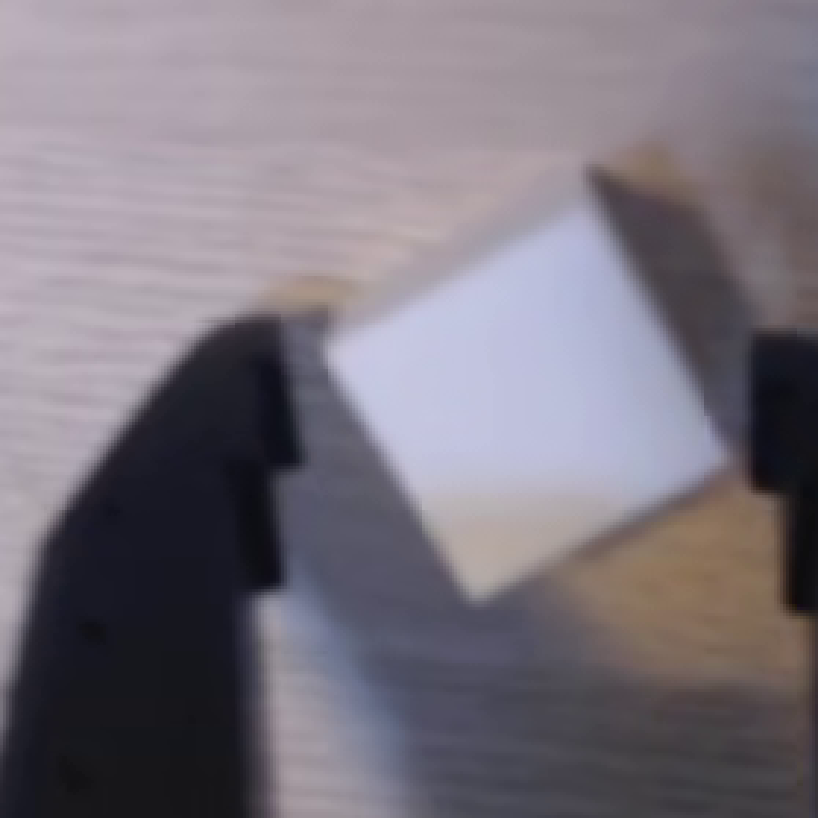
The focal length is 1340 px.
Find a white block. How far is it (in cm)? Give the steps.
Location: (514, 376)
Edges: (450, 254), (598, 534)
Apparent span = sqrt((598 - 450)^2 + (534 - 254)^2) = 317 px
Actual span ≈ 2.7 cm
Depth = focal length * actual span / apparent span = 1340 * 2.7 / 317 = 11.4 cm
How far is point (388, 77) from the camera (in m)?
0.125
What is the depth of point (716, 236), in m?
0.128
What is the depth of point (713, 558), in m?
0.132
